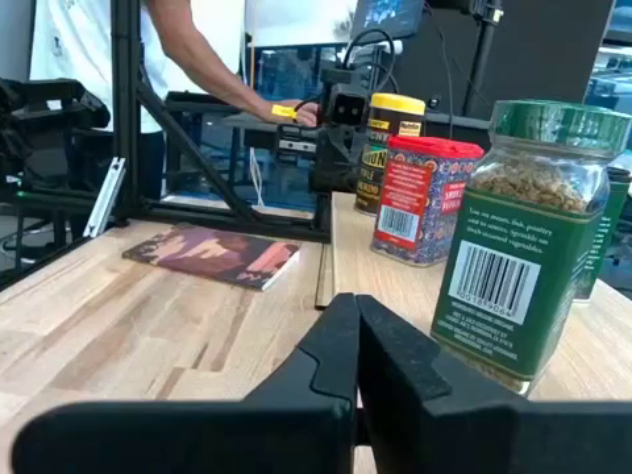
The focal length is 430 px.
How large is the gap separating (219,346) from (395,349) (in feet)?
1.236

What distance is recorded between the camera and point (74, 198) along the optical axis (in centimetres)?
78.3

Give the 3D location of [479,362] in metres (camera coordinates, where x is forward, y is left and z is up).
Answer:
(0.183, -0.071, -0.054)

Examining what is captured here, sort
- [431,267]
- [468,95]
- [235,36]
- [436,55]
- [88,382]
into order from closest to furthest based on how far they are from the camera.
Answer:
[431,267] < [88,382] < [468,95] < [436,55] < [235,36]

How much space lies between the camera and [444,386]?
0.199 feet

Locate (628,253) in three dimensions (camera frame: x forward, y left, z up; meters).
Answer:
(3.271, -2.425, -0.128)

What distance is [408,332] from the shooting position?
81 mm

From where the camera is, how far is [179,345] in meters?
0.417

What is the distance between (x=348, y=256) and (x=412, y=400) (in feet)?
0.751

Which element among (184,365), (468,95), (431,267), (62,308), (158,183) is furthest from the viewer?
(468,95)

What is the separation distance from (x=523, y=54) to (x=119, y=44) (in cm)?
193.6

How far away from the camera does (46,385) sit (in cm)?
34.4

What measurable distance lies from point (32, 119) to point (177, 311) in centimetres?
47.4

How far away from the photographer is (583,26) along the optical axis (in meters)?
1.972

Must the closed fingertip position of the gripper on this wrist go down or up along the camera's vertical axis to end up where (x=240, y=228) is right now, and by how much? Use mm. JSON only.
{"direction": "up", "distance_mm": 34}

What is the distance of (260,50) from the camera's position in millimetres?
2970

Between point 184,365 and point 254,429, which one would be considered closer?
point 254,429

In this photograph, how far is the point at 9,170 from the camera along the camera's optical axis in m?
0.761

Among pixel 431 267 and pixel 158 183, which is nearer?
pixel 431 267

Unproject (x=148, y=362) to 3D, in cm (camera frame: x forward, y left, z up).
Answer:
(38.8, 15.3, -11.5)

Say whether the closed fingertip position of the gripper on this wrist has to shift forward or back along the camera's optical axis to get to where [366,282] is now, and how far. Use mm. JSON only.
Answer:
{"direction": "forward", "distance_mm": 143}

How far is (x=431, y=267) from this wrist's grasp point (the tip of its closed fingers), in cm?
19.0

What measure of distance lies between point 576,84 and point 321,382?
2.461 meters

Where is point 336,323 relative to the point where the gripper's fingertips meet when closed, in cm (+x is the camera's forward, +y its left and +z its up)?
(-2.4, 0.7, 0.2)

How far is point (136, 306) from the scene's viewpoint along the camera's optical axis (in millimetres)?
479

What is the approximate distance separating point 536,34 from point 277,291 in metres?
2.052

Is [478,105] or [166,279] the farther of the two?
[478,105]
